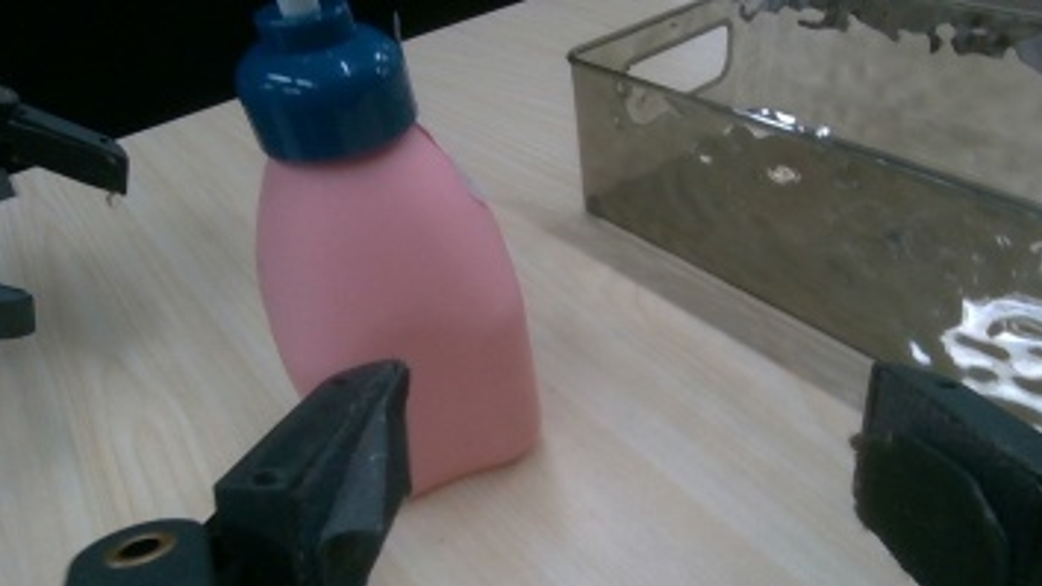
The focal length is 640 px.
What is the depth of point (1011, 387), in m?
0.20
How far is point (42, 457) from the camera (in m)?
0.24
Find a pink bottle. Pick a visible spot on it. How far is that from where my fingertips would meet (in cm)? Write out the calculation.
Where the fingertips would meet: pixel (623, 390), depth ~ 11.2 cm
Pink bottle: pixel (384, 269), depth ~ 15.2 cm
Ahead = object depth - fingertip depth = 15.2 - 11.2 = 4.0 cm
Right of the fingertips ~ -5.4 cm
Down from the fingertips ~ -2.6 cm
Distance = sqrt(ahead**2 + right**2 + down**2) = sqrt(4.0**2 + (-5.4)**2 + (-2.6)**2) = 7.2 cm
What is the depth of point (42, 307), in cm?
30.4
